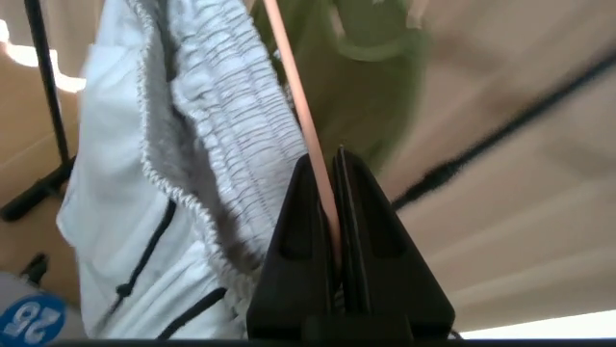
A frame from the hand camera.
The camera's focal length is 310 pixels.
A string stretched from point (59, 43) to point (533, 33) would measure 1.173m.
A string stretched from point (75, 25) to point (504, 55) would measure 1.062m.
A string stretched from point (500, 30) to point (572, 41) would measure 0.122m.
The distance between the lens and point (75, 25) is 0.855m.
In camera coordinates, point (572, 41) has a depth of 0.540m.
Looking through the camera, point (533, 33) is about 0.541m away.
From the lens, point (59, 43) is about 0.894m away.
